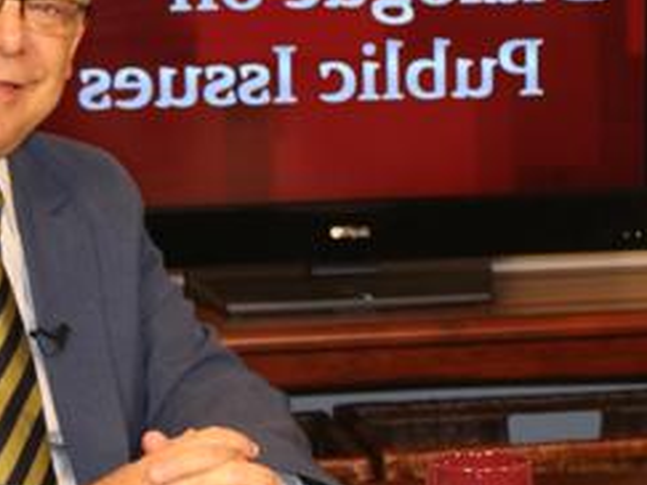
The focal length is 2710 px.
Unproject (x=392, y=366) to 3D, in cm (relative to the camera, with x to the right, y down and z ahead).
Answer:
(10, 19, 407)

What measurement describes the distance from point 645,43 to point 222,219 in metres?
0.73

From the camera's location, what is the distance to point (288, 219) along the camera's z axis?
4.30 metres

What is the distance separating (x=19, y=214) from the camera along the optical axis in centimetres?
295

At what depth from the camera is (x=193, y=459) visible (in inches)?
100

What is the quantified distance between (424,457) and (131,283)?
1199 millimetres

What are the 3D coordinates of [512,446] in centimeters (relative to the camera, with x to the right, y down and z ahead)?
(29, 32, 423)

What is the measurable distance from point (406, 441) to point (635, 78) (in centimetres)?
68

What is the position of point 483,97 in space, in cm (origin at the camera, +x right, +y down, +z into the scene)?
(25, -23, 430)

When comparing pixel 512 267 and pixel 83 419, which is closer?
pixel 83 419

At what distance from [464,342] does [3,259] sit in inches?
51.5

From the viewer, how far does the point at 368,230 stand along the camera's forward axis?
170 inches

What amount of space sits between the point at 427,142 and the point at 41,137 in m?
1.33

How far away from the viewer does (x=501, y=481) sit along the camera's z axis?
237cm

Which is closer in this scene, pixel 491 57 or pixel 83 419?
pixel 83 419

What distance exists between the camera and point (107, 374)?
114 inches

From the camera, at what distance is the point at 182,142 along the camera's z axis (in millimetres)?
4268

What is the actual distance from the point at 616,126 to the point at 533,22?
22 cm

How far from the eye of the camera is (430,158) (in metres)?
4.32

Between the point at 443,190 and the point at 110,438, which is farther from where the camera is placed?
the point at 443,190

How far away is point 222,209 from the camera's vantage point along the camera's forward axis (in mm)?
4286
